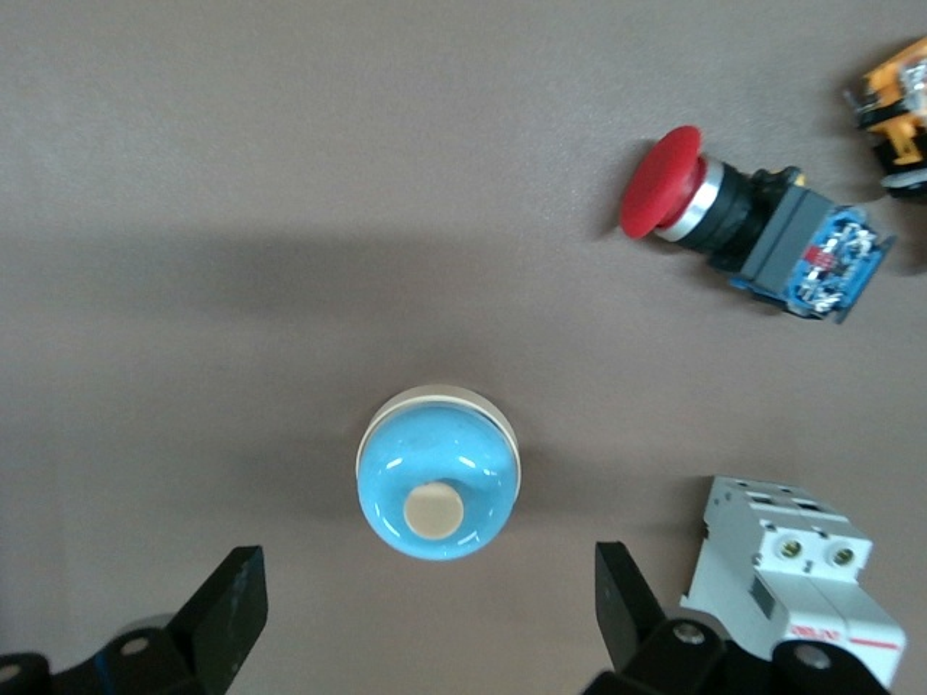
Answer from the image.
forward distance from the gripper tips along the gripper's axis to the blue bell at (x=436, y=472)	0.027m.
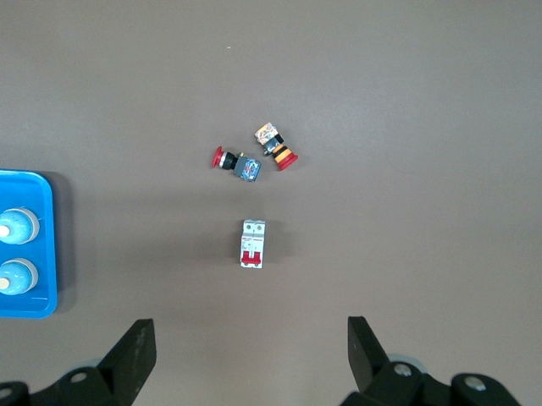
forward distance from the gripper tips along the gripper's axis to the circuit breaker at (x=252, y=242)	0.359m.
